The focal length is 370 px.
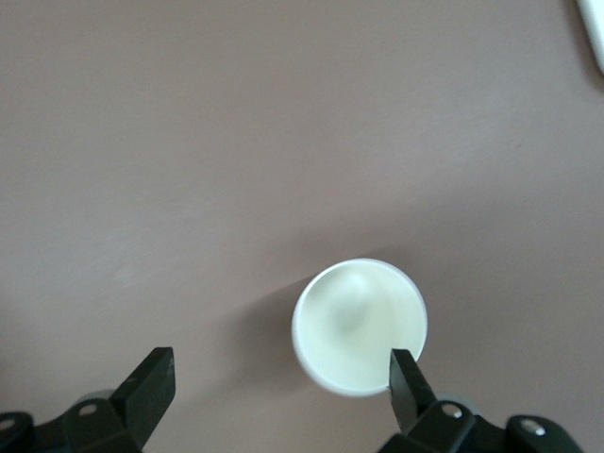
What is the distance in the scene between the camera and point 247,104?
29.1cm

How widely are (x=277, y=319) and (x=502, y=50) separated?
300 mm

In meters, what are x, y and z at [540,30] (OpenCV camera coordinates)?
(0.208, -0.177, 0.321)

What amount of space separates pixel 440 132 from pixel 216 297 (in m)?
0.23

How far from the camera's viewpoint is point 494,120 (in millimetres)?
313

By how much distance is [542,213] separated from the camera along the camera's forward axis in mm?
314

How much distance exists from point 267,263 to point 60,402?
18.2 centimetres

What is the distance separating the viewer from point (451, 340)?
0.30 m

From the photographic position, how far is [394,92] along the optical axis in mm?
305

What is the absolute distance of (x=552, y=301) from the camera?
12.25 inches

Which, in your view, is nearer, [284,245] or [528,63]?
[284,245]

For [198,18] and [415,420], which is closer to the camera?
[415,420]

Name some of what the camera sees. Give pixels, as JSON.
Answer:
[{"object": "cup", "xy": [358, 324]}]

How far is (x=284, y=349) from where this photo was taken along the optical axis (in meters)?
0.29

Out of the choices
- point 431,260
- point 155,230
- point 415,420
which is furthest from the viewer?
point 431,260

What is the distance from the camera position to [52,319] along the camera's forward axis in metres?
0.27

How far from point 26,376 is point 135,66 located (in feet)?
0.81

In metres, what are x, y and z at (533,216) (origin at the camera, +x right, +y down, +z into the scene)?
(0.197, -0.012, 0.313)
